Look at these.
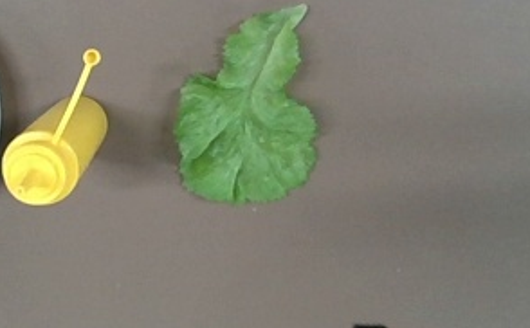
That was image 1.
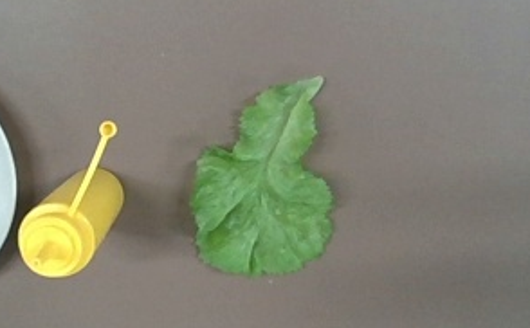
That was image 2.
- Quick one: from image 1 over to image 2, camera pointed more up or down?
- Up
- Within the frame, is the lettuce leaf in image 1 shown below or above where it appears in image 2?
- Above
